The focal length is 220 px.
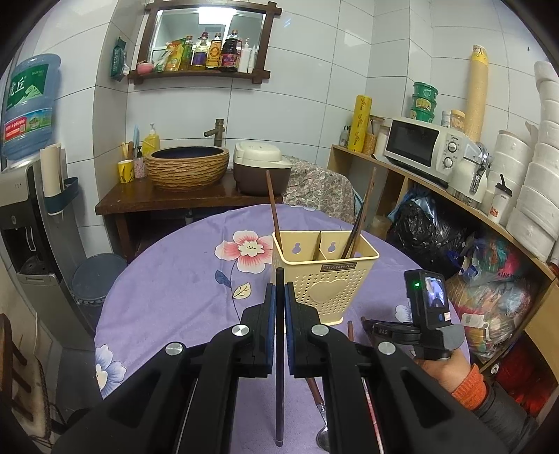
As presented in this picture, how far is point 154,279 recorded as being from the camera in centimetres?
36.7

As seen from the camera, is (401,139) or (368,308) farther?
(401,139)

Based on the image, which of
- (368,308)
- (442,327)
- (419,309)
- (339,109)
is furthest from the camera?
(339,109)

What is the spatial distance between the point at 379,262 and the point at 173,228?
95.5 centimetres

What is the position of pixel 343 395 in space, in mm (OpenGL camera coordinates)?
(18, -45, -46)

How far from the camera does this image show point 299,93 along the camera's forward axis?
1071 millimetres

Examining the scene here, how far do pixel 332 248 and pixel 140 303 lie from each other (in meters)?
0.349

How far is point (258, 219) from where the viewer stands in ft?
2.038

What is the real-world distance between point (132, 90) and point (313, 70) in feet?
3.431

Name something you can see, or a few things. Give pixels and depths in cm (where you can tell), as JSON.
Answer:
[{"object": "dark chopstick", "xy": [280, 402]}, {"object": "cream perforated utensil holder", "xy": [325, 276], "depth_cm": 26.6}, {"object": "spoon", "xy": [321, 405]}, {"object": "purple flowered tablecloth", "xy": [175, 279], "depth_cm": 38.0}]

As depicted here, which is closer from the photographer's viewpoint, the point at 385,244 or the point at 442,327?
the point at 442,327

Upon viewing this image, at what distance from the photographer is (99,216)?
673 millimetres

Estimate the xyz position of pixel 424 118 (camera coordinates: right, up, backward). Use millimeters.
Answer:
(737, 589, -793)

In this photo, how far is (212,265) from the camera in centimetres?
43.6

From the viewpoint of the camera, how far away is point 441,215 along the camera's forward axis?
2.311 feet

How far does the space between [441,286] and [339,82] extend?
1.354 m

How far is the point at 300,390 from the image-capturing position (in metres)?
0.236

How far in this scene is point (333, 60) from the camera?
99.4cm
